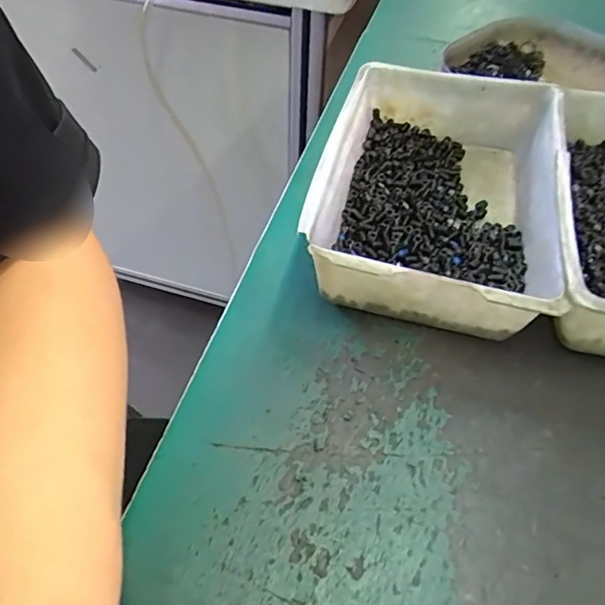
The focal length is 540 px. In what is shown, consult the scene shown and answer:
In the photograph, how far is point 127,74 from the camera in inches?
29.12

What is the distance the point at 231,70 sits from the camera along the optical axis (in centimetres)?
72.4

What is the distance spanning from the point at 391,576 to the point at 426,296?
13.4cm

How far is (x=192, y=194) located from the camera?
0.857 m

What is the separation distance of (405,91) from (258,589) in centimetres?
34.1

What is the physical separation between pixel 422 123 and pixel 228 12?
0.371 meters

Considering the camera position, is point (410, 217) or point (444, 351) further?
point (410, 217)

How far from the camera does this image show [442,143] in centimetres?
40.2

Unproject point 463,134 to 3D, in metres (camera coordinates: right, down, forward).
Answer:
(0.121, -0.127, 0.406)

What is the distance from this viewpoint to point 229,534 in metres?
0.241

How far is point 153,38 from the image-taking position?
0.695m

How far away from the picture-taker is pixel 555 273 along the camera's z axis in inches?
10.75

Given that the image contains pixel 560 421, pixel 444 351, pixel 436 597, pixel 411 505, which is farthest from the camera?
pixel 444 351

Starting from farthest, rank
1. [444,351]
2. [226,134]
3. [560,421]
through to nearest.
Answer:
1. [226,134]
2. [444,351]
3. [560,421]

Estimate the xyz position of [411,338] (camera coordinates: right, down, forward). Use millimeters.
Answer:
(62, 20, 307)

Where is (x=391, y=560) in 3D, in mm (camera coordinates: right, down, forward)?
(39, 112, 235)

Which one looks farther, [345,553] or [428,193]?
[428,193]

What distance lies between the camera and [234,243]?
0.881 metres

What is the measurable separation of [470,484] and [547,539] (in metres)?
0.038

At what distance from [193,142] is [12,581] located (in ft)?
2.341

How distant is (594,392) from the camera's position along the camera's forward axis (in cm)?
28.2

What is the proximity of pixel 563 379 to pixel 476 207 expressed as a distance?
0.133 metres
